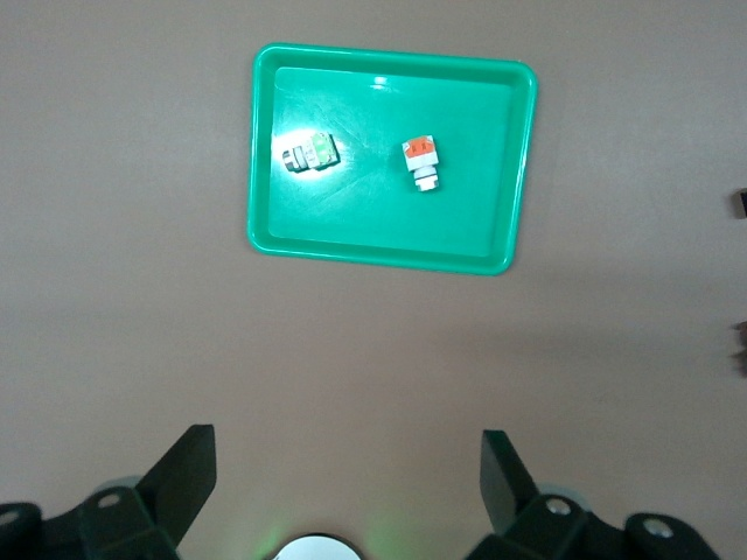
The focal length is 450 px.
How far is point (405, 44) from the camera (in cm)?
54.3
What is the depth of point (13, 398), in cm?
66.1
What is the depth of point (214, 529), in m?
0.687
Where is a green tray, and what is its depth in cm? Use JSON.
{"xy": [356, 210], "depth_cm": 58.7}
